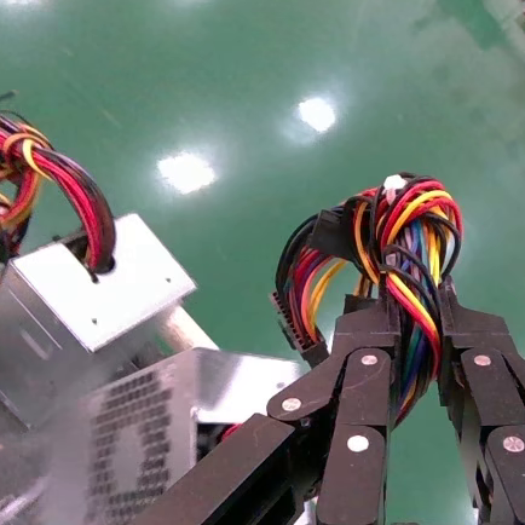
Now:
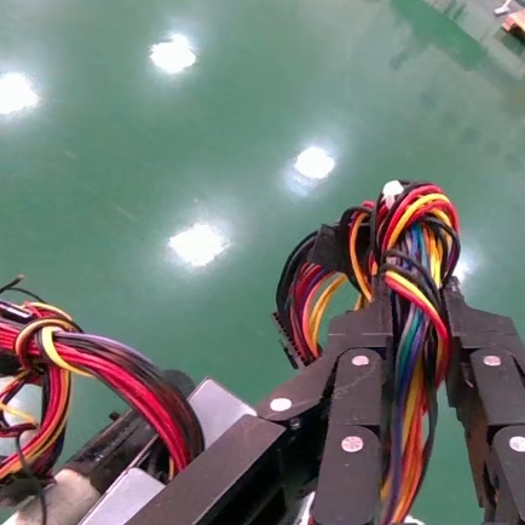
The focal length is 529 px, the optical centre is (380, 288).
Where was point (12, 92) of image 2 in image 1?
out of view
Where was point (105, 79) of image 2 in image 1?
out of view
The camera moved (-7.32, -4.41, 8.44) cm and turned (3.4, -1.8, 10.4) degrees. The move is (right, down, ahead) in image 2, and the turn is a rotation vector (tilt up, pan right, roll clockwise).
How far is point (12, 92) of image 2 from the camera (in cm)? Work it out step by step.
Same point in image 1: out of view, so can't triangulate
Estimated depth ≈ 156.3 cm
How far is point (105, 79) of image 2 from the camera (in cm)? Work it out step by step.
Same point in image 1: out of view, so can't triangulate
Estimated depth ≈ 179.8 cm
